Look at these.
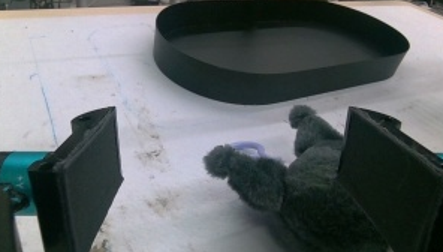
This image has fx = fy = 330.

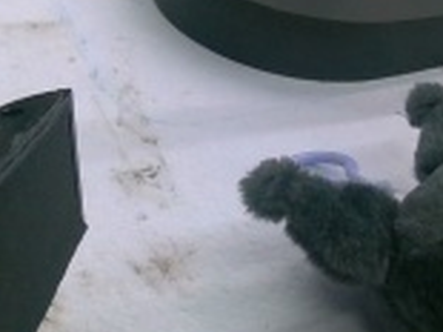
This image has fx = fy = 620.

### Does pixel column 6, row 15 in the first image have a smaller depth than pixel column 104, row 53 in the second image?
No.

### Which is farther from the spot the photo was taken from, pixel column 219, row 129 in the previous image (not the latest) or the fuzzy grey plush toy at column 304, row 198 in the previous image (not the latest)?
Pixel column 219, row 129 in the previous image (not the latest).

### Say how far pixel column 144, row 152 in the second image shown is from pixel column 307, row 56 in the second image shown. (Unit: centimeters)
8.3 centimeters.

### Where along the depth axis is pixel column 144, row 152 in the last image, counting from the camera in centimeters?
21.9 centimeters.

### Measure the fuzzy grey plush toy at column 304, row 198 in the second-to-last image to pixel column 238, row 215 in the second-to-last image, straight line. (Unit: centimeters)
4.8 centimeters.

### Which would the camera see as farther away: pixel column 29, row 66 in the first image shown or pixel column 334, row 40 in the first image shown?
Pixel column 334, row 40 in the first image shown.

